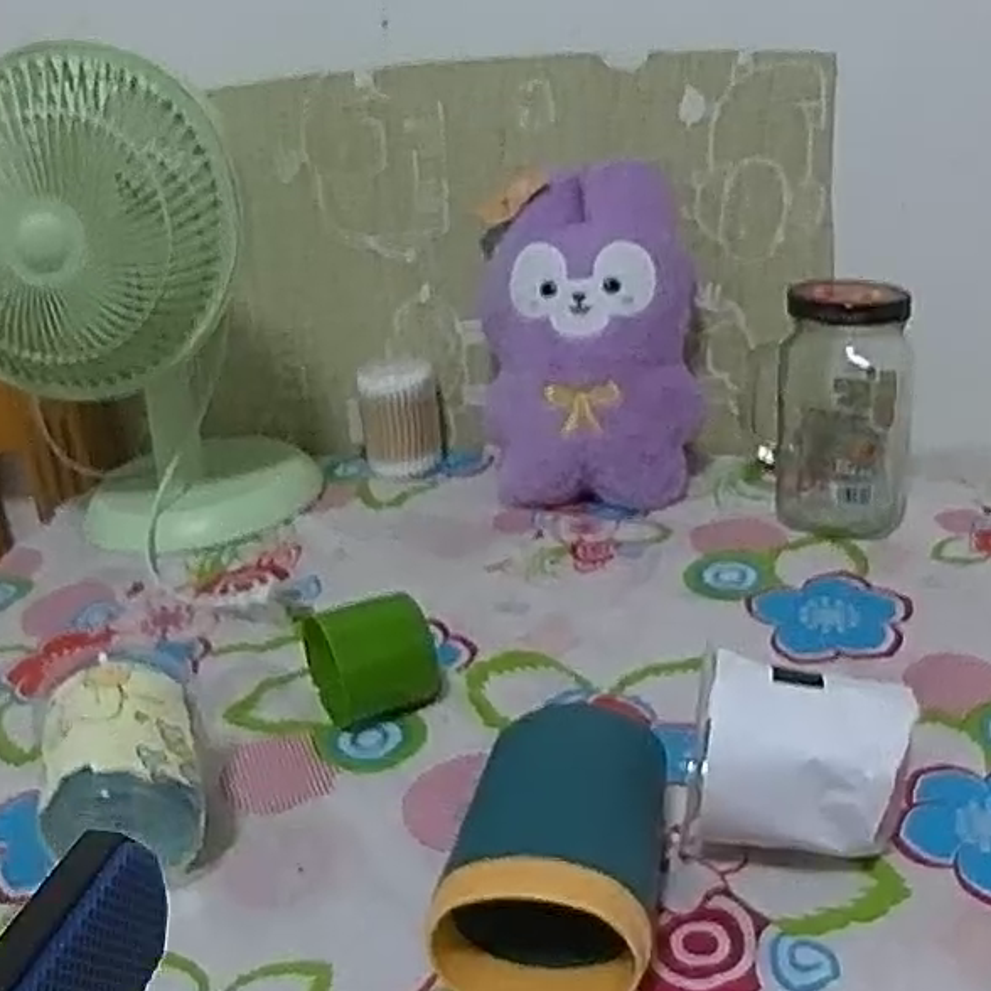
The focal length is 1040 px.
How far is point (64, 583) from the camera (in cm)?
59.0
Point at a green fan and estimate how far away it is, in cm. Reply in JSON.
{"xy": [71, 203], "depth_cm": 49.6}
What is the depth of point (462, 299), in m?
0.72
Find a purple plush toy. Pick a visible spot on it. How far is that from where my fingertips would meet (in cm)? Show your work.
Where the fingertips would meet: at (600, 832), depth ~ 12.9 cm
Purple plush toy: at (585, 302), depth ~ 62.2 cm
Ahead = object depth - fingertip depth = 62.2 - 12.9 = 49.3 cm
Right of the fingertips ~ -0.5 cm
Down from the fingertips ~ -18.5 cm
Total distance = sqrt(ahead**2 + right**2 + down**2) = sqrt(49.3**2 + (-0.5)**2 + (-18.5)**2) = 52.7 cm
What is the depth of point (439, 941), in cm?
29.1
